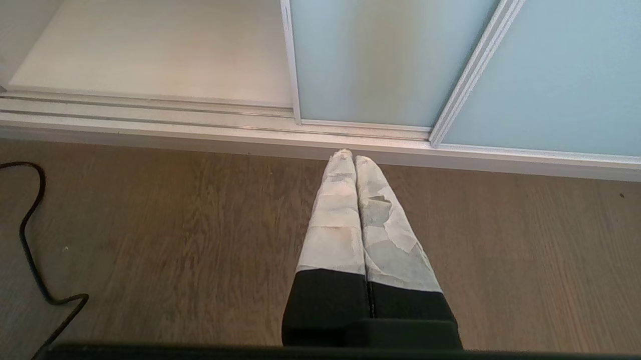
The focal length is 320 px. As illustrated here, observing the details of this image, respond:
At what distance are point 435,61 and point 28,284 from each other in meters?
0.93

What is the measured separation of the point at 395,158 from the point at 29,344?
33.55 inches

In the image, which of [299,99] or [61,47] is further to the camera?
[61,47]

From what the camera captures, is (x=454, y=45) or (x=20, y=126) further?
(x=20, y=126)

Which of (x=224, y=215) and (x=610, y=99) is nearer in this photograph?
(x=610, y=99)

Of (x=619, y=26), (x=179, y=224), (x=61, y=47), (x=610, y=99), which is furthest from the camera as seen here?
(x=61, y=47)

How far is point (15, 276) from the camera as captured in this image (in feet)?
2.20

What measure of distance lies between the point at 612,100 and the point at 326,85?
51.6cm

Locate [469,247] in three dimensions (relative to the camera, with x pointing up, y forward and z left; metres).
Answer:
(-0.156, 0.727, -0.331)

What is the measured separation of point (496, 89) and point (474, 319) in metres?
0.46

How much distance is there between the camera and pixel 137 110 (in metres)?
0.78

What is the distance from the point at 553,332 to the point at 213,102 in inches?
36.04

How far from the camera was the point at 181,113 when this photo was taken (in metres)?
0.78

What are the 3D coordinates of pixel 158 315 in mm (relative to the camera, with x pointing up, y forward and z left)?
(-278, 647, 338)

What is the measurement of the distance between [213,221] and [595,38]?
2.508 ft

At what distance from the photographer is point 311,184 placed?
77.4 cm

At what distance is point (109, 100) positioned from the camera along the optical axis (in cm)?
79.3

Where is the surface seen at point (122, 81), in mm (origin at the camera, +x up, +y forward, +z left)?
(250, 815, 517)

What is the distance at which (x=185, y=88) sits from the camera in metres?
0.81

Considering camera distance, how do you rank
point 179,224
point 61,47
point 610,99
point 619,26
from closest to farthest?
point 619,26
point 610,99
point 179,224
point 61,47

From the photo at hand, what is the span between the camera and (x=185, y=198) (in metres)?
0.76

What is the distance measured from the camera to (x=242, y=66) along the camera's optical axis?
84.0 centimetres

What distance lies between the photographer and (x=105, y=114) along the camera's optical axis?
775 mm
